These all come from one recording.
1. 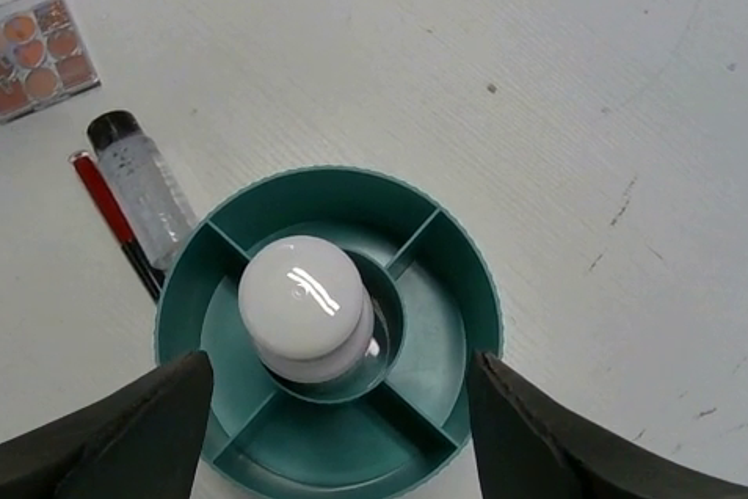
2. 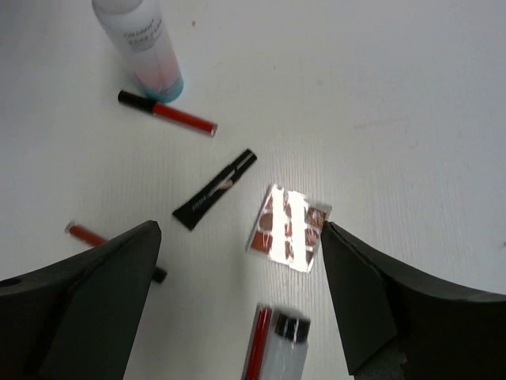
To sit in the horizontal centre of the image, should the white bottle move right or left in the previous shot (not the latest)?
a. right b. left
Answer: a
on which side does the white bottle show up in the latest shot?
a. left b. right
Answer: a
